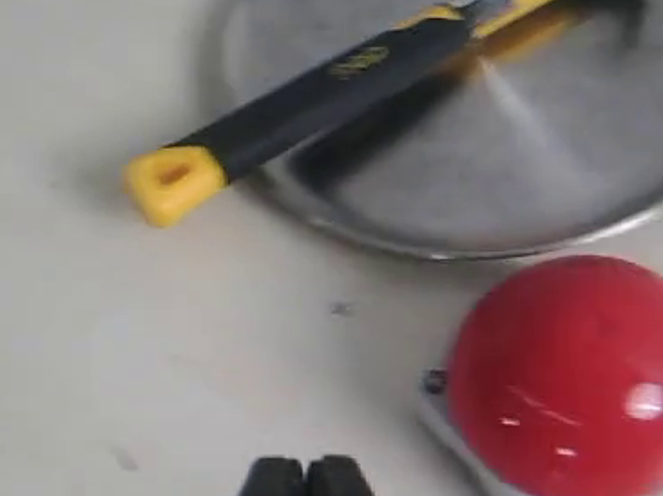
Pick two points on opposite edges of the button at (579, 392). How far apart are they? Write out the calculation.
True size ≈ 7.9 cm
Opposite edges: (529, 494), (642, 268)
Size in the image = √((642 - 529)² + (494 - 268)²) = 253 px
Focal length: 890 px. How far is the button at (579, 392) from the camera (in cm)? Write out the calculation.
Distance = focal length · true size / size in the image = 890 · 7.9 / 253 = 27.8 cm
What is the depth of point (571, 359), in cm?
25.9
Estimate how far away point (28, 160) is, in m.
0.447
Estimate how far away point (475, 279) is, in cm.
37.5
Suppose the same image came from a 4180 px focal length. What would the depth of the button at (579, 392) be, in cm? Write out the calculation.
Distance = focal length · true size / size in the image = 4180 · 7.9 / 253 = 130.5 cm
